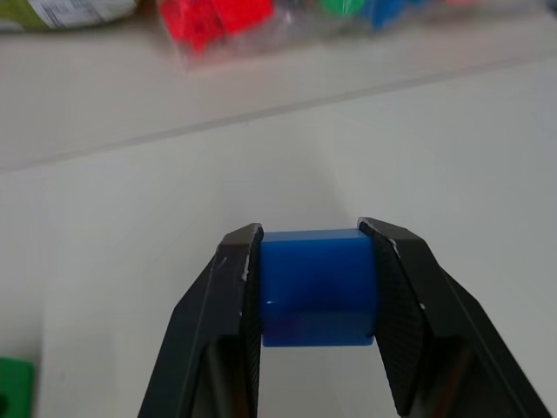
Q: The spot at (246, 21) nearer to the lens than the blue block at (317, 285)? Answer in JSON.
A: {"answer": false}
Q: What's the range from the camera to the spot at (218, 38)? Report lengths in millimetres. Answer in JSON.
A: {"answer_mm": 220}
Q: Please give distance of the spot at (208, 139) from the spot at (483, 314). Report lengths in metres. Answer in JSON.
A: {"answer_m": 0.150}
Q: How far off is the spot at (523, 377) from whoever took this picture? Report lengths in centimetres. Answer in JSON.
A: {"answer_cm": 5.6}
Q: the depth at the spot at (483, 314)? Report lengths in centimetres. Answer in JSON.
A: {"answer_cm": 6.2}
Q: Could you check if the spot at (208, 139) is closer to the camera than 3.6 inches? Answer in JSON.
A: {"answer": false}
